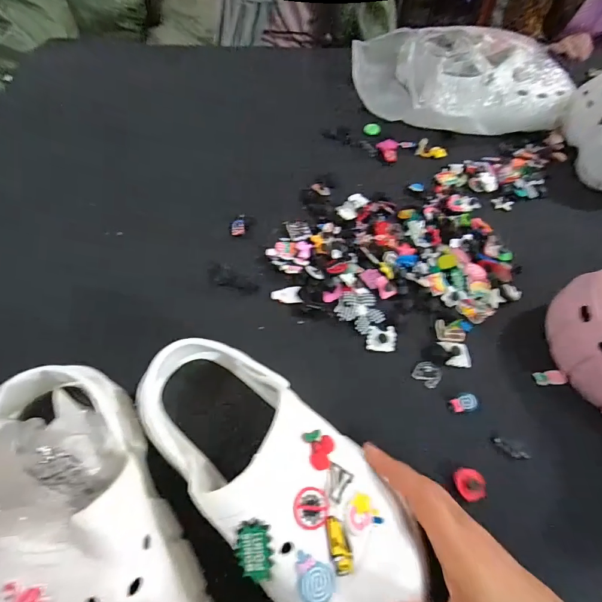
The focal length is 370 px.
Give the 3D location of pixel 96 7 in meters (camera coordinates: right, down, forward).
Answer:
(-0.912, -1.306, 1.627)

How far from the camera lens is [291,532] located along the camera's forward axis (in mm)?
224

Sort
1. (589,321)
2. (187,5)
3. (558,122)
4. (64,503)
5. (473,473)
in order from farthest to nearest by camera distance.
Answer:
(187,5) > (558,122) > (589,321) > (473,473) > (64,503)

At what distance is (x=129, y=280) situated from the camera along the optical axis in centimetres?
65.3

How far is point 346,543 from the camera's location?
22.9cm

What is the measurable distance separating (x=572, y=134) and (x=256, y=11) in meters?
0.74

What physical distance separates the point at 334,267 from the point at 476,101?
39.1 centimetres

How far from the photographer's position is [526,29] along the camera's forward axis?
105.9 cm

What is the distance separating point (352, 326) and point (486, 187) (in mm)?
329

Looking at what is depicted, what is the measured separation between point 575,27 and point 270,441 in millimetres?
1372

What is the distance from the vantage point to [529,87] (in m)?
0.60

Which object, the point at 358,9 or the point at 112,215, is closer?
the point at 112,215

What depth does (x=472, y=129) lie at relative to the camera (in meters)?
0.59

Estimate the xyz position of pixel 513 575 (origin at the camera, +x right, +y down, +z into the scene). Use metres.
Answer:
(0.134, 0.173, 0.231)

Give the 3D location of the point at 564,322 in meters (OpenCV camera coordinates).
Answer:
(0.278, 0.022, 0.386)

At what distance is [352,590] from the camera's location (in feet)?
0.71

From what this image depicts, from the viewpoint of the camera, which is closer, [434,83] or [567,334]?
[567,334]

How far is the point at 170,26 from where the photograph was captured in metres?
1.74

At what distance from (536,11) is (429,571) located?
1420mm

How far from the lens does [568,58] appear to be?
2.908 feet

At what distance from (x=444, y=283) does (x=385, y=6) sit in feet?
2.40

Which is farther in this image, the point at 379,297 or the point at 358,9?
the point at 358,9

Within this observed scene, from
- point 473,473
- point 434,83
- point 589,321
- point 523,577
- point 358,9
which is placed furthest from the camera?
point 358,9
